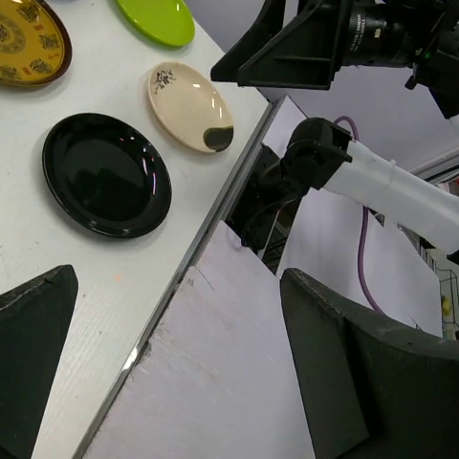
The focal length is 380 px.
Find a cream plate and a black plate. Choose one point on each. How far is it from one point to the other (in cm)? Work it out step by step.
Cream plate: pixel (187, 102), depth ≈ 55.6 cm
Black plate: pixel (106, 176), depth ≈ 41.5 cm
Difference across the image ≈ 15.8 cm
Depth difference = 55.6 - 41.5 = 14.1 cm
Distance = √(difference across the image² + depth difference²) = √(15.8² + 14.1²) = 21.2 cm
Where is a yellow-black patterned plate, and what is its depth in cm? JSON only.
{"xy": [12, 42], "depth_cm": 40.5}
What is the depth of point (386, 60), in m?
0.36
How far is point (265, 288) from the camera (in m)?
0.52
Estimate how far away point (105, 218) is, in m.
0.39
